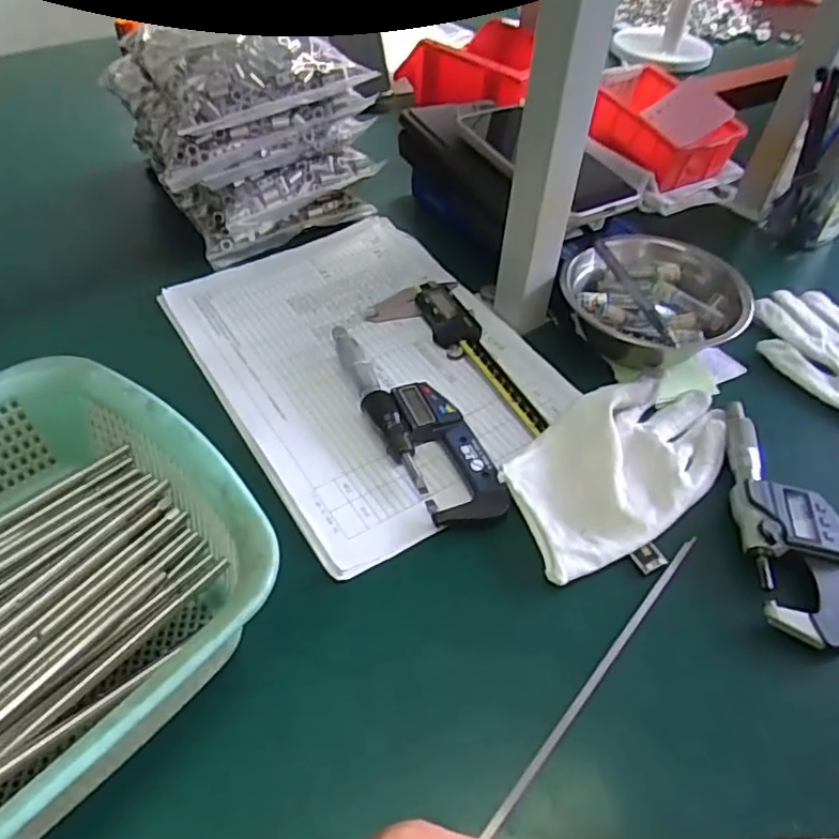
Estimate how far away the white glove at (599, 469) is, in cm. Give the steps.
Edges: (522, 517), (725, 415)
Actual size ≈ 14.1 cm
Size in the image = sqrt((725 - 522)^2 + (517 - 415)^2) = 227 px
Focal length ≈ 660 px
Distance from the camera = focal length * actual size / size in the image = 660 * 14.1 / 227 = 41.0 cm
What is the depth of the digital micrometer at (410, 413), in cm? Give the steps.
Edges: (339, 325), (468, 523)
Actual size ≈ 15.7 cm
Size in the image = sqrt((468 - 339)^2 + (523 - 325)^2) = 236 px
Distance from the camera = focal length * actual size / size in the image = 660 * 15.7 / 236 = 43.9 cm
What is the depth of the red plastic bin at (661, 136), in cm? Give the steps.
Edges: (602, 77), (723, 168)
Actual size ≈ 14.9 cm
Size in the image = sqrt((723 - 602)^2 + (168 - 77)^2) = 151 px
Distance from the camera = focal length * actual size / size in the image = 660 * 14.9 / 151 = 65.1 cm
